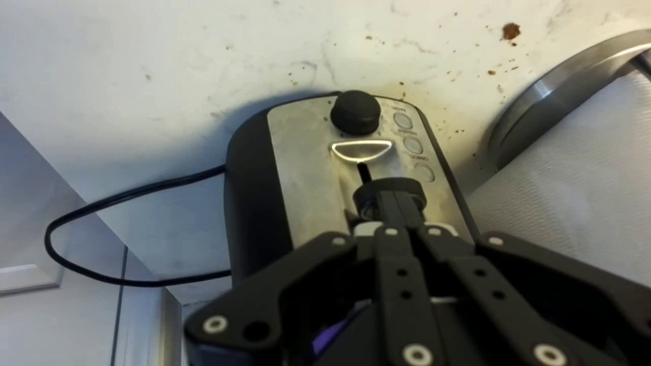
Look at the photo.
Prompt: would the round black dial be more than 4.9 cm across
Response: Nope

